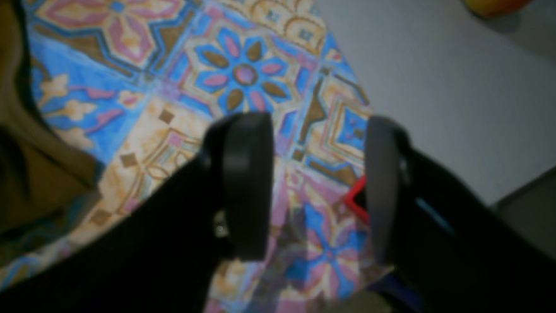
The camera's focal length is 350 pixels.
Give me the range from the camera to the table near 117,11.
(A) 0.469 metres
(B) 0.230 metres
(B) 0.230 metres
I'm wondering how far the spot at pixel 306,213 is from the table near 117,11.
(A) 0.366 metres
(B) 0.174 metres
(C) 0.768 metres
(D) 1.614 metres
(B) 0.174 metres
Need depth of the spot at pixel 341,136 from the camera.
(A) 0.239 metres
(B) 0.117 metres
(A) 0.239 metres
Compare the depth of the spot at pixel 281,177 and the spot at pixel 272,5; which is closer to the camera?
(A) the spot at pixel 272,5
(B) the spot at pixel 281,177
(B) the spot at pixel 281,177
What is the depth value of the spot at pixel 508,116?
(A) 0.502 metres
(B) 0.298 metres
(B) 0.298 metres
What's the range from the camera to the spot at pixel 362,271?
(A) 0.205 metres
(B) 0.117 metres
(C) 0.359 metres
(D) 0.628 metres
(A) 0.205 metres
